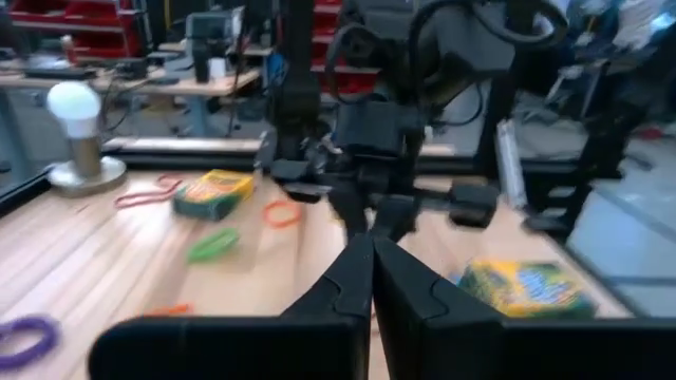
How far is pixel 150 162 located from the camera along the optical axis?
598mm

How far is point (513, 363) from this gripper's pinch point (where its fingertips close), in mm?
74

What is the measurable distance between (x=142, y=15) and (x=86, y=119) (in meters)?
3.871

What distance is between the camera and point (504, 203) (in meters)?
0.551

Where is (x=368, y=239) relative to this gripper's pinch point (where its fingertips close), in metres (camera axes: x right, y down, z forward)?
(-0.002, -0.005, -0.009)

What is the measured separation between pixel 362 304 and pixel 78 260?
1.414 ft

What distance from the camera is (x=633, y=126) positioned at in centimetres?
60.9

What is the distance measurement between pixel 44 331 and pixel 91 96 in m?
0.346

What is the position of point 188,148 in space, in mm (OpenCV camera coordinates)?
(-294, -86, 659)

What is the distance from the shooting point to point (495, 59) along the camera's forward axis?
0.237m

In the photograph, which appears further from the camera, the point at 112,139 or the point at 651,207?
the point at 651,207

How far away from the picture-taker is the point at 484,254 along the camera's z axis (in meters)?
0.420

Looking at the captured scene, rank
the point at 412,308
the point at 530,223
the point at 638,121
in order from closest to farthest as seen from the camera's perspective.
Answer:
1. the point at 412,308
2. the point at 530,223
3. the point at 638,121

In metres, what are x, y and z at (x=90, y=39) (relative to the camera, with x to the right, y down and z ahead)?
(-2.565, -1.573, 3.462)

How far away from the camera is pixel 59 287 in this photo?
33.5 cm

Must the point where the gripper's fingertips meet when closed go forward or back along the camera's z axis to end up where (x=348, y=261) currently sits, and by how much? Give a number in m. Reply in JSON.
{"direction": "back", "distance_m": 0.026}

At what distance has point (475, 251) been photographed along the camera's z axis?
42.4 cm

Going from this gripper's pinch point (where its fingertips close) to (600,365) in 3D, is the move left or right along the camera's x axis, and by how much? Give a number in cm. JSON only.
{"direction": "right", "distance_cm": 1.8}

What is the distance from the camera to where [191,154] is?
634mm

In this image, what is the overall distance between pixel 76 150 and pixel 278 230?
1.095 feet

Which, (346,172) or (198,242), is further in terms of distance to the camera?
(198,242)

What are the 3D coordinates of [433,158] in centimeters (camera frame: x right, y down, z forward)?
(18.1, -6.7, 66.6)

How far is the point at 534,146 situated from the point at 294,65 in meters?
3.399

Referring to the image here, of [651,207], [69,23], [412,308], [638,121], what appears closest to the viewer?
[412,308]

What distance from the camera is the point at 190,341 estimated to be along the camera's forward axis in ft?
0.115

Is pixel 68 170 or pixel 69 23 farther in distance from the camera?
pixel 69 23

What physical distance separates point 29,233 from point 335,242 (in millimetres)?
377
